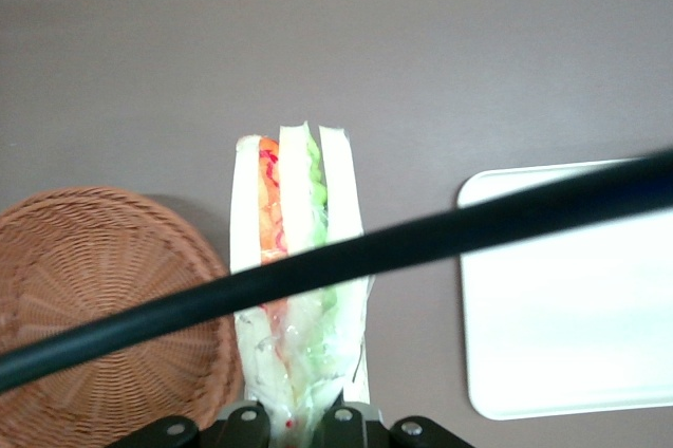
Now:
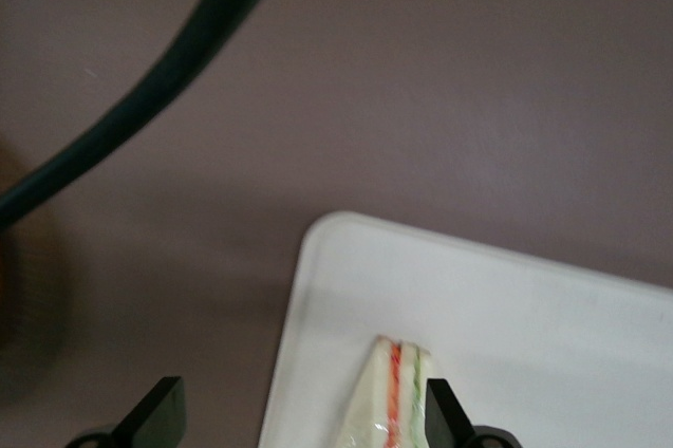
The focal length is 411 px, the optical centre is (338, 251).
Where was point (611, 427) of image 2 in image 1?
out of view
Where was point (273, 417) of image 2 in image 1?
[472, 352]
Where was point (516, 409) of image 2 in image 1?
[651, 279]
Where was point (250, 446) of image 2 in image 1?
[460, 384]
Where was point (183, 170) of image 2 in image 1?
hidden
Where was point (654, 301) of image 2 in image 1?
out of view
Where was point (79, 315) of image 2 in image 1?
hidden
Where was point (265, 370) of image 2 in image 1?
[454, 316]
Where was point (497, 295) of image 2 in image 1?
hidden
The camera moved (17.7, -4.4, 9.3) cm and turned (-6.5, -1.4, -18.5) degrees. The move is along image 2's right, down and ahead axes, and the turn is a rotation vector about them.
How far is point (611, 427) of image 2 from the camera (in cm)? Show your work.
Match in image 1: out of view, so can't triangulate
Estimated depth ≈ 33.5 cm
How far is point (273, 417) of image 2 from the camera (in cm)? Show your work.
Match in image 1: (472, 352)
Lens distortion: small
Corrected for the turn = (472, 352) rotated by (6.5, 1.4, 18.5) degrees = (448, 343)
Shift in x = 448 - 273 = 175 px
Pixels from centre = 448 - 338 = 110 px
Depth = (focal length · move right - pixels from centre · move ahead) / shift = (411 · 17.7 - 110 · 9.3) / 175 = (7274.7 - 1023) / 175 = 6251.7 / 175 = 35.7 cm
